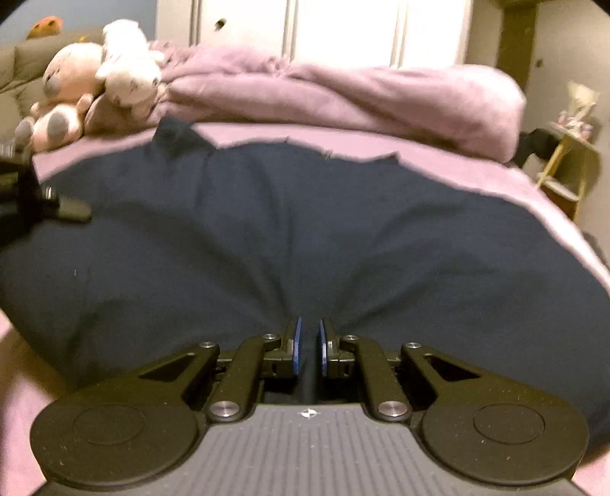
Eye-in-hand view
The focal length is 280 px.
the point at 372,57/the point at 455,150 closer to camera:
The point at 455,150
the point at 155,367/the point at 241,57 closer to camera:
The point at 155,367
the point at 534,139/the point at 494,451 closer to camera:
The point at 494,451
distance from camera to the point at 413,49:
153.0 centimeters
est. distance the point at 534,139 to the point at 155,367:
244.7 centimeters
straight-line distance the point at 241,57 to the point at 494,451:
92.1 centimeters
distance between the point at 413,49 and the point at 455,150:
159.0 centimeters
